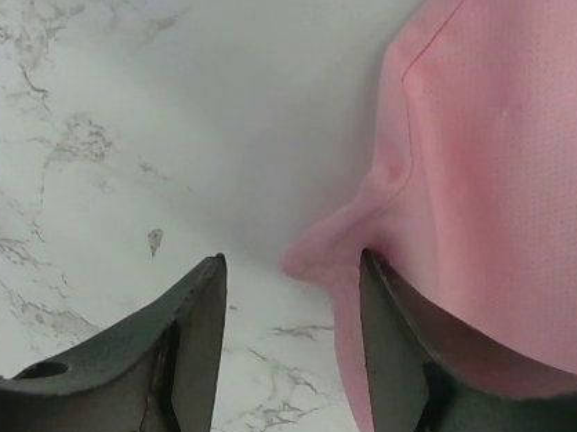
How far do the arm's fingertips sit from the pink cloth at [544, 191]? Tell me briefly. Around 2.8 inches to the pink cloth.
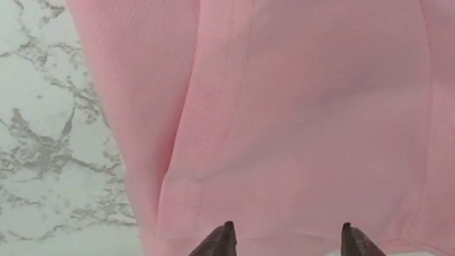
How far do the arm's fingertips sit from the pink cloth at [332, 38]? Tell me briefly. Around 3.4 inches to the pink cloth at [332, 38].
